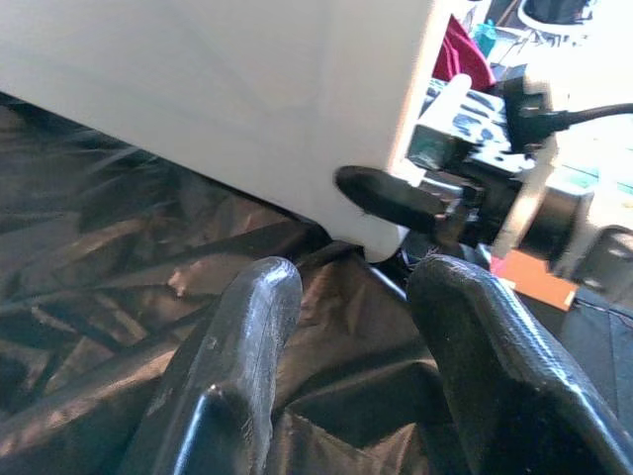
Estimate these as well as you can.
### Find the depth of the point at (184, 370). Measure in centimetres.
6.1

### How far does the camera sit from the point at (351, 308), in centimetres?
23.9

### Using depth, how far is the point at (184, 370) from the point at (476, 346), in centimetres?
4.9

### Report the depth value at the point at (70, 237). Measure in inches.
9.5

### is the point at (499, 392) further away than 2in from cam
yes

